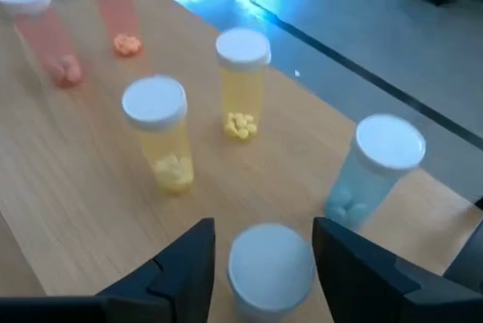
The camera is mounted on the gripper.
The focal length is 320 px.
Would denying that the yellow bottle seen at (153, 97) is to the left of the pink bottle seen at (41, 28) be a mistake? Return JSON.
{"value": "no"}
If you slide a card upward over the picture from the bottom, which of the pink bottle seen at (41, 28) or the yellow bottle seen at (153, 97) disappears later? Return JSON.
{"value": "the pink bottle"}
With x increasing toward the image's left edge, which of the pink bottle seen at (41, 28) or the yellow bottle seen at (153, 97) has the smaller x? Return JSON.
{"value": "the yellow bottle"}
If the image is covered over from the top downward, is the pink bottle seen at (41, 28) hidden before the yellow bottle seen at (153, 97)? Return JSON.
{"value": "yes"}
